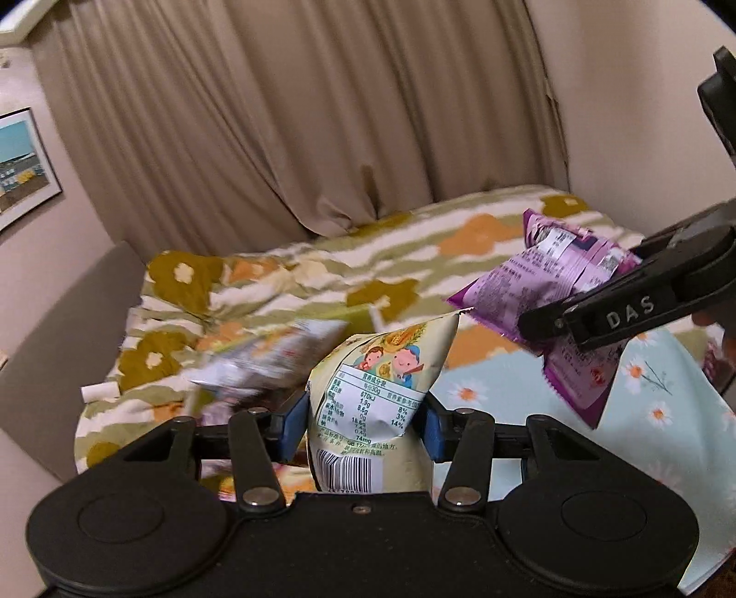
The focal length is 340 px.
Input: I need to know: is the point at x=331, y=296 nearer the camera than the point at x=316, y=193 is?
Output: Yes.
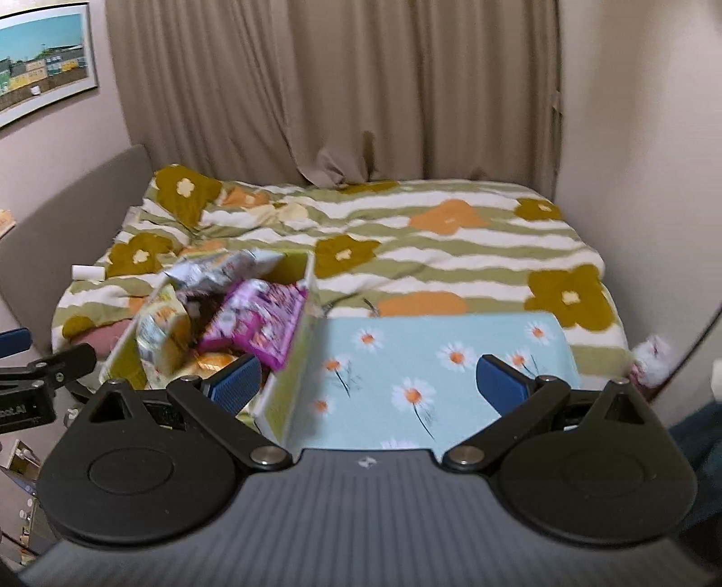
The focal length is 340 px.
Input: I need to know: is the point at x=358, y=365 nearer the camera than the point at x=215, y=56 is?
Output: Yes.
